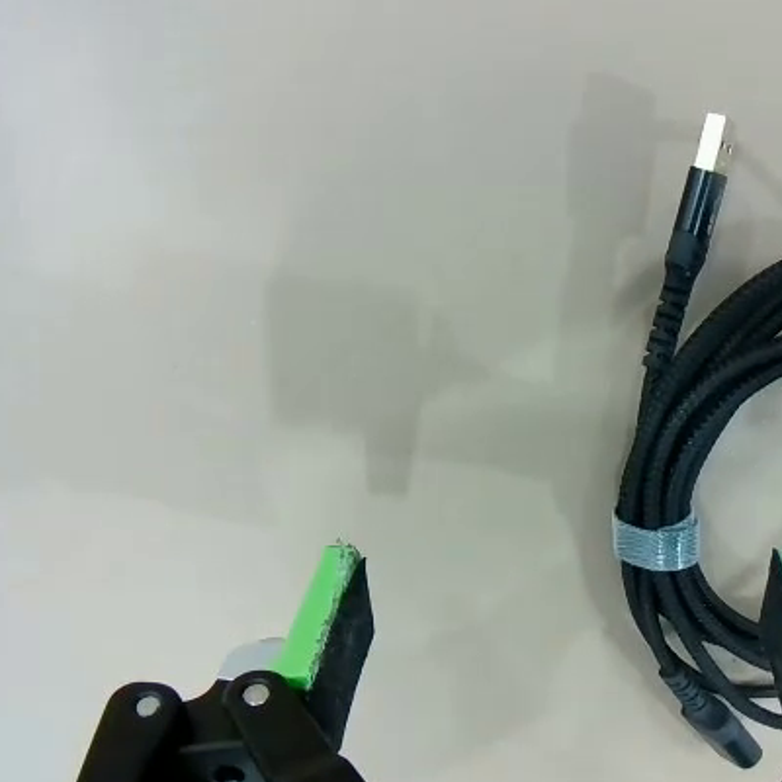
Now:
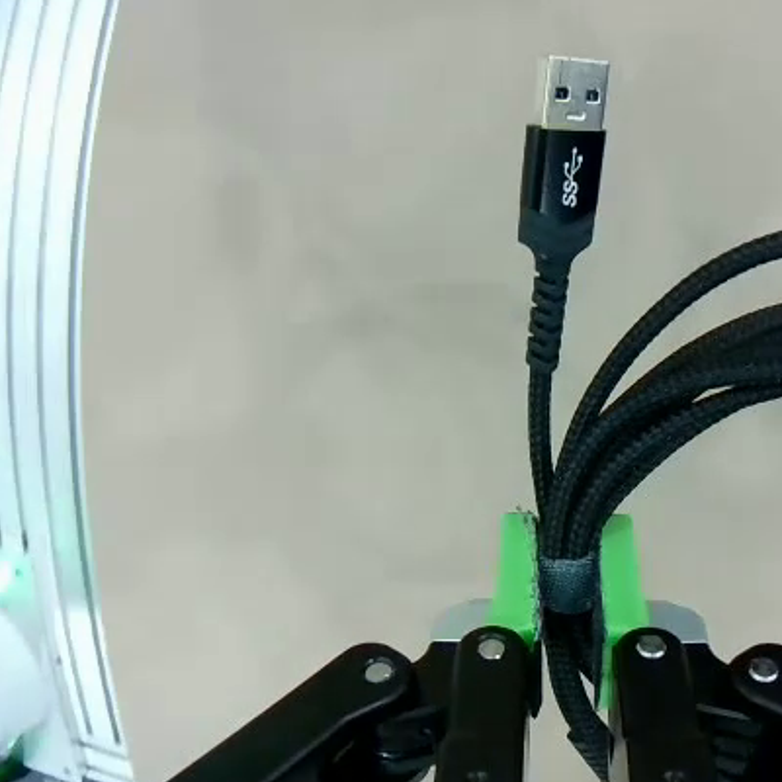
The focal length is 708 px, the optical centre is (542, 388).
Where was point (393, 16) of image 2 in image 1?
out of view
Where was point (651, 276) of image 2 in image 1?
out of view
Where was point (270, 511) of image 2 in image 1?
out of view
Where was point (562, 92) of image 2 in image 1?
moved
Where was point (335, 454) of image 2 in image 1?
out of view
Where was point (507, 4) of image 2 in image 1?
out of view
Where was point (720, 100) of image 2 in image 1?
out of view
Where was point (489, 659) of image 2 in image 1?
on the gripper
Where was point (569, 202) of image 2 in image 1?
moved
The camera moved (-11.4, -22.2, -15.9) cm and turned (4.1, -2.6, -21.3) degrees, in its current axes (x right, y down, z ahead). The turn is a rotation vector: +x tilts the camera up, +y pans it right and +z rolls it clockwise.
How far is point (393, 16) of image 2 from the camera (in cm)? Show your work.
In image 1: out of view, so can't triangulate
Depth by eye: about 23.6 cm
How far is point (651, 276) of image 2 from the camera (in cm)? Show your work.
In image 1: out of view, so can't triangulate
Depth by eye: about 26.2 cm
